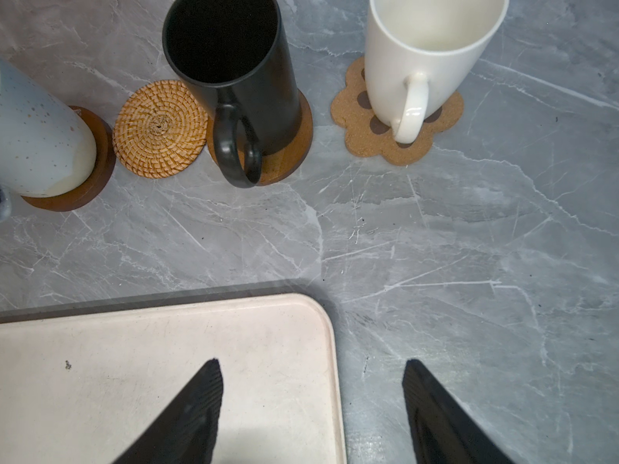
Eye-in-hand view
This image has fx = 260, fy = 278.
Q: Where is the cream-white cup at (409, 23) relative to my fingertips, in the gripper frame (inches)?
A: right by 2.7 in, up by 5.1 in, forward by 7.3 in
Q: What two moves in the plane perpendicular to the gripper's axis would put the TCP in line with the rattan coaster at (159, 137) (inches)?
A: left by 6.7 in, up by 1.7 in
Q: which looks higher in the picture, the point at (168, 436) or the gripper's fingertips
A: the gripper's fingertips
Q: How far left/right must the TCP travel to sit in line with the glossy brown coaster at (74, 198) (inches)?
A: left by 9.9 in
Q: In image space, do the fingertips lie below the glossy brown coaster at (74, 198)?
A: yes
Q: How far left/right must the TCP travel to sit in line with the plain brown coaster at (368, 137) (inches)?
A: right by 1.9 in
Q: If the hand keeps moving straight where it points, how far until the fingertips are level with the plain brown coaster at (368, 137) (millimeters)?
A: 202 mm
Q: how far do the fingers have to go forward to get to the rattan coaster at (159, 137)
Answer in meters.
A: 0.223 m
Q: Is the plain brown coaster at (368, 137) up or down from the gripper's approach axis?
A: up
